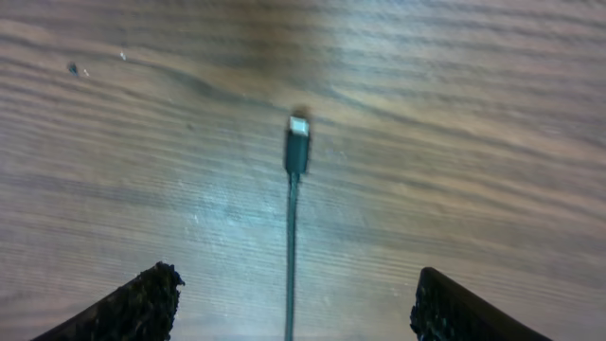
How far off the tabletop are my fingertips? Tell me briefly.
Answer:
To bring its tips level with the tabletop, the hand must descend 2.8 inches.
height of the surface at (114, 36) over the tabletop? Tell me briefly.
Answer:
The surface at (114, 36) is 0.0 inches above the tabletop.
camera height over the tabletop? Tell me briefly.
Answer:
The lens's height over the tabletop is 5.5 inches.
